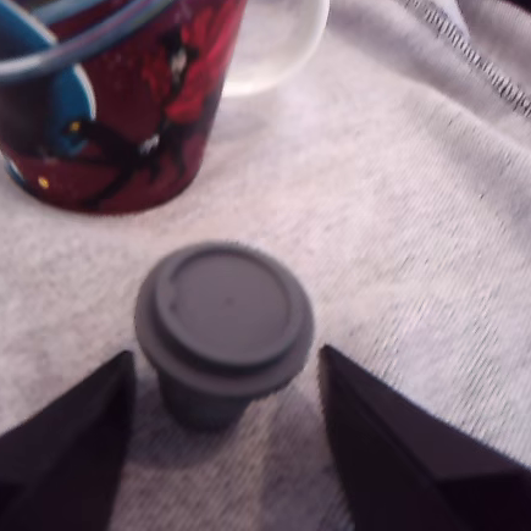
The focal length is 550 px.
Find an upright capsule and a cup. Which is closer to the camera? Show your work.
Upright capsule: pixel (225, 324), depth ≈ 10.2 cm
Cup: pixel (109, 79), depth ≈ 13.2 cm
Depths: 10.2 < 13.2
Closer: upright capsule
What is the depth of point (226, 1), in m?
0.133
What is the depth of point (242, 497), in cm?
12.1
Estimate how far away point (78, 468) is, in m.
0.094
